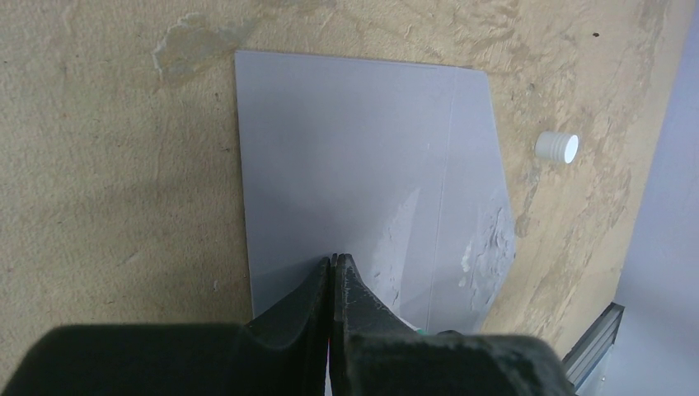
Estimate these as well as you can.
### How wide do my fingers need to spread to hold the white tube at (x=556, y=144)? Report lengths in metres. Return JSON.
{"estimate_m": 0.019}

